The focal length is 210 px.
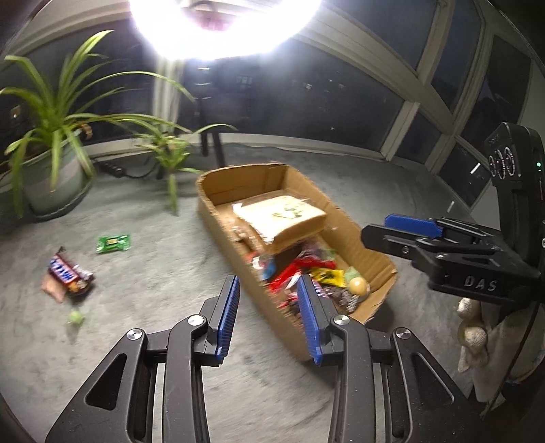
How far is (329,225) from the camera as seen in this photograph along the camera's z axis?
31.8 centimetres

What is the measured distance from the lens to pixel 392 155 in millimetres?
799

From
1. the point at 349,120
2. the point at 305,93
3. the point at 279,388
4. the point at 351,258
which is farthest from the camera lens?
the point at 349,120

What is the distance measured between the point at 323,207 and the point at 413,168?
3.396 ft

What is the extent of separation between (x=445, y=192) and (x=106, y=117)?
152.7cm

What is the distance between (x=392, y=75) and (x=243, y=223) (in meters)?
0.693

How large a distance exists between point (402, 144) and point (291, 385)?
113.5 cm

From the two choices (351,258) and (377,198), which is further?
(377,198)

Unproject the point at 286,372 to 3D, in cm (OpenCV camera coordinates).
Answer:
(1.9, 15.2, 17.9)

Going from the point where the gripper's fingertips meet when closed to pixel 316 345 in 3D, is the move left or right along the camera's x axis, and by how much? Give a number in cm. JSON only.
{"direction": "right", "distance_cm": 1.8}

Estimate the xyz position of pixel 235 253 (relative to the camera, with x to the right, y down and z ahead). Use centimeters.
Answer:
(-3.4, 2.7, 21.1)

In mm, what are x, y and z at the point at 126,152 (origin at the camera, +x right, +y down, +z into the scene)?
(-316, -165, 366)

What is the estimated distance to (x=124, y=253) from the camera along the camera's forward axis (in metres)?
0.221

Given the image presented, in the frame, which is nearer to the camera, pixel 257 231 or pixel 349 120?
pixel 257 231

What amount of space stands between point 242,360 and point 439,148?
1.629m

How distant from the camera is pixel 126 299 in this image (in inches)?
7.27

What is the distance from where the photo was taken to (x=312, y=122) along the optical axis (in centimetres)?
58.1

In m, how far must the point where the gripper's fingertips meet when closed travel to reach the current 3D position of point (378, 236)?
0.084

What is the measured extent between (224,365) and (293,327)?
83 millimetres

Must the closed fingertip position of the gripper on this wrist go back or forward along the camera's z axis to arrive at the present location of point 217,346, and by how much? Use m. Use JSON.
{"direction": "back", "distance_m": 0.062}

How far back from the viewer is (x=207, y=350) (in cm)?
6.5

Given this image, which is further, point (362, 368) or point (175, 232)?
point (175, 232)

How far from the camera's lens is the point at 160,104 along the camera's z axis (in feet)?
1.083

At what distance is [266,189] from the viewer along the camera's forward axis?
36.9cm

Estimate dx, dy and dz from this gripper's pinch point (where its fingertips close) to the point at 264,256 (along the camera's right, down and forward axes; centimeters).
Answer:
(-0.5, 0.0, 11.2)

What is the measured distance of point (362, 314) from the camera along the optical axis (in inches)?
7.91

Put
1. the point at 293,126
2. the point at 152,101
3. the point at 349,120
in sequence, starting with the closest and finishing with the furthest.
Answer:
the point at 152,101
the point at 293,126
the point at 349,120
